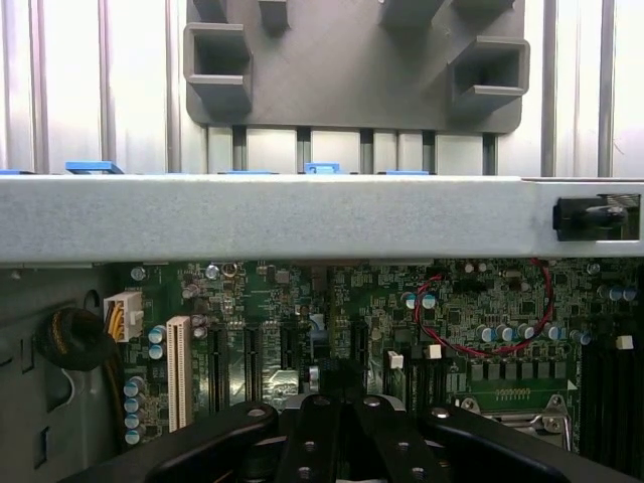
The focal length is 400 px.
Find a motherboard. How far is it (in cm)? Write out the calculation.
Location: (256, 331)
Edges: (122, 354), (582, 354)
Apparent span = 582 - 122 = 460 px
Actual span ≈ 27.5 cm
Distance from the camera = focal length · actual span / apparent span = 400 · 27.5 / 460 = 23.9 cm
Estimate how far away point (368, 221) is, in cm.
7.9
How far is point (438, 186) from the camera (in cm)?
8.0
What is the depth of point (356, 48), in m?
0.241
